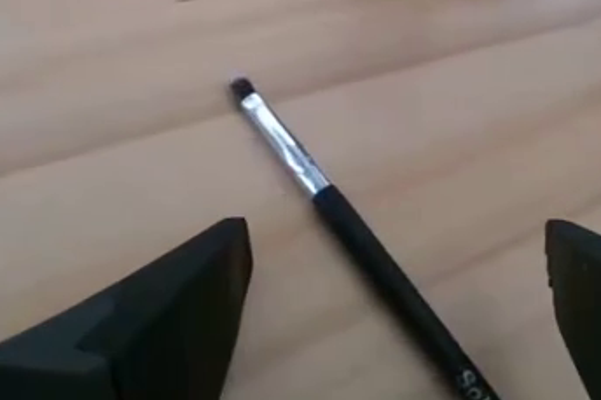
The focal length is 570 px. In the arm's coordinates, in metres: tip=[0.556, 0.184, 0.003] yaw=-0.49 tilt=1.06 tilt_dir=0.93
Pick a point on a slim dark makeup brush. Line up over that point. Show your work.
Slim dark makeup brush: pixel (360, 241)
Going straight down, the gripper lands at: (398, 250)
Gap right in the image ≈ -0.007 m
Gap up in the image ≈ 0.001 m
Image right, in the arm's axes = (cos(yaw), sin(yaw)) = (cos(-0.49), sin(-0.49)) = (0.882, -0.471)
Image up, in the arm's axes = (-sin(yaw), cos(yaw)) = (0.471, 0.882)
Move = gap right × image right + gap up × image up = -0.007 × (0.882, -0.471) + 0.001 × (0.471, 0.882) = (-0.006, 0.004) m
Goal = tip + move = (0.556, 0.184) + (-0.006, 0.004) = (0.550, 0.188) m
Distance to move = √((-0.006)² + 0.004²) = 0.007 m
Lined up already (within 0.02 m)? 0.007 < 0.02, so yes
